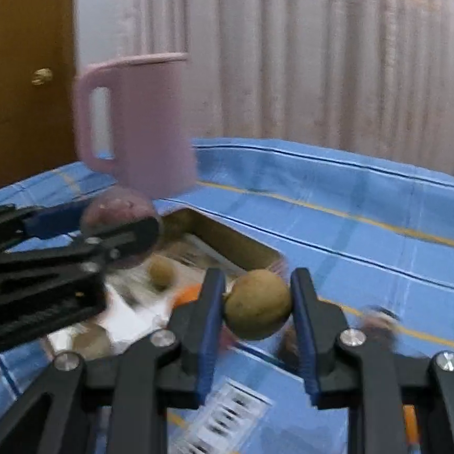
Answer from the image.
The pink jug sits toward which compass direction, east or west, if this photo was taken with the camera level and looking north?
west
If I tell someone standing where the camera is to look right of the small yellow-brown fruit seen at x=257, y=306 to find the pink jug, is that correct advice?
no
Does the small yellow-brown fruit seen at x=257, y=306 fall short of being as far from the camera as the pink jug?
yes
